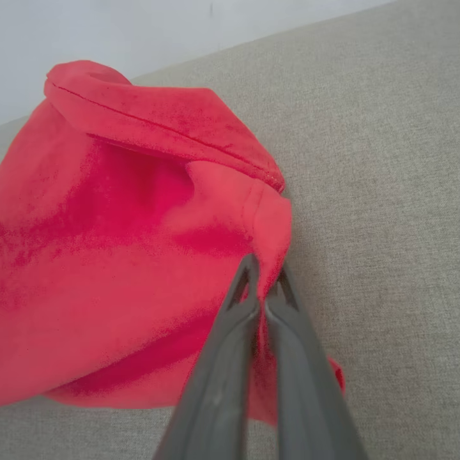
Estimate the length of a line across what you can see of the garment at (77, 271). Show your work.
Physical size: about 21.2 cm
Edges: (75, 405), (81, 60)
Size in the image = sqrt((81 - 75)^2 + (405 - 60)^2) = 345 px
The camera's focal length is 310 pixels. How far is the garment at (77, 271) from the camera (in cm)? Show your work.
Depth = focal length * physical size / size in the image = 310 * 21.2 / 345 = 19.0 cm
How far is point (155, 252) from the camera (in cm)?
19.1
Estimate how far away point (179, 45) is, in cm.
50.9
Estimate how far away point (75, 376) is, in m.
0.161
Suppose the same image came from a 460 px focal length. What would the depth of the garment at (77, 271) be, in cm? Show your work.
Depth = focal length * physical size / size in the image = 460 * 21.2 / 345 = 28.3 cm
